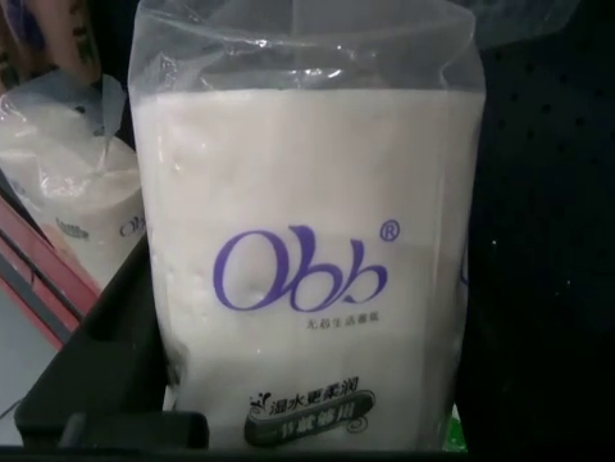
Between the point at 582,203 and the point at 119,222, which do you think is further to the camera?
the point at 582,203

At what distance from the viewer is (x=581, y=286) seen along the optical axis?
420mm

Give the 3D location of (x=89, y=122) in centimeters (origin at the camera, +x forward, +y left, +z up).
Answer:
(31.6, 17.2, 8.5)

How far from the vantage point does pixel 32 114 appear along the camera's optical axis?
31.0 centimetres

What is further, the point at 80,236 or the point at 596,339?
the point at 596,339

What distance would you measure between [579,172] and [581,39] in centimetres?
10.5

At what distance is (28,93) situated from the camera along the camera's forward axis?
32.4 cm

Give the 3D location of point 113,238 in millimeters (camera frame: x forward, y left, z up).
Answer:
(299, 143, -5)

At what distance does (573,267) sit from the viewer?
1.361ft

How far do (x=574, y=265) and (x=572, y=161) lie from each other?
102 millimetres

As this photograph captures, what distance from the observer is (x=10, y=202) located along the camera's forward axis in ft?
1.608

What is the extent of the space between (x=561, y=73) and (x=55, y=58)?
63.1 cm

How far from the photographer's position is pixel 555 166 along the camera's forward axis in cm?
38.0

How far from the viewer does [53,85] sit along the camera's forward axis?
0.340 m

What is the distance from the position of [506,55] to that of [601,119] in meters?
0.085

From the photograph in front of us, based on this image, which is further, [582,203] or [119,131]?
[582,203]

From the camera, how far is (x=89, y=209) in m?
0.279

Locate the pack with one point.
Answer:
(305, 257)
